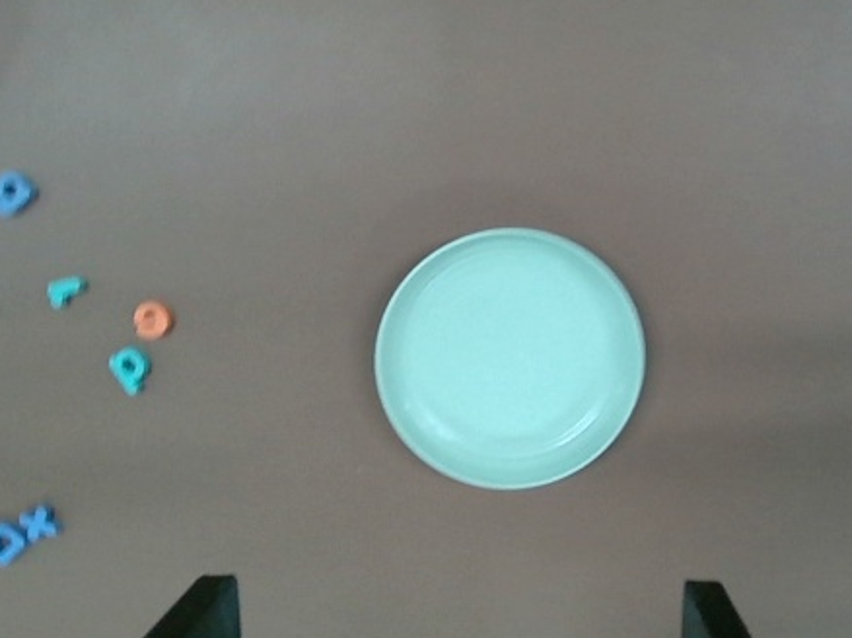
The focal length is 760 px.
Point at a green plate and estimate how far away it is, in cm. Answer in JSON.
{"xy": [510, 331], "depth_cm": 57.3}
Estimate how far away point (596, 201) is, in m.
0.559
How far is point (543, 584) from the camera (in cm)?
62.1
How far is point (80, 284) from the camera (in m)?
0.567
